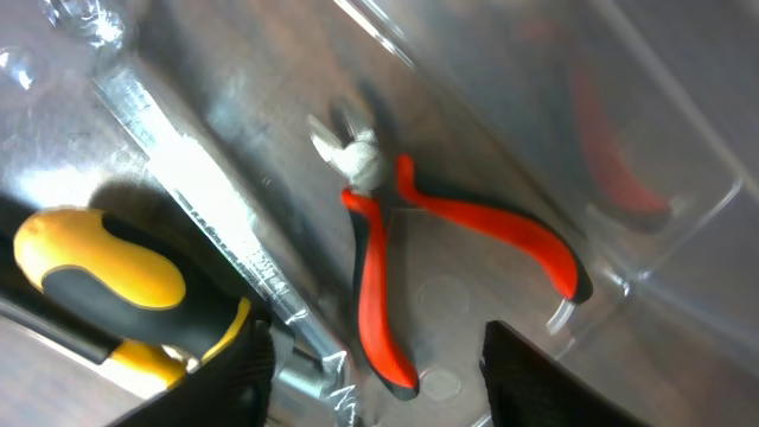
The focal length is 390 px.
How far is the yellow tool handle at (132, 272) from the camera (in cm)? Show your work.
Physical size ≈ 3.0 cm
Edge pixels: (103, 330), (151, 236)
Size in the image = √((151 − 103)² + (330 − 236)²) = 106 px
Distance from the camera = focal length × physical size / size in the image = 390 × 3.0 / 106 = 11.0 cm
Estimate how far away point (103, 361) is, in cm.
13.1
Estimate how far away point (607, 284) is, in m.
0.149
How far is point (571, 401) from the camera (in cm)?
5.8
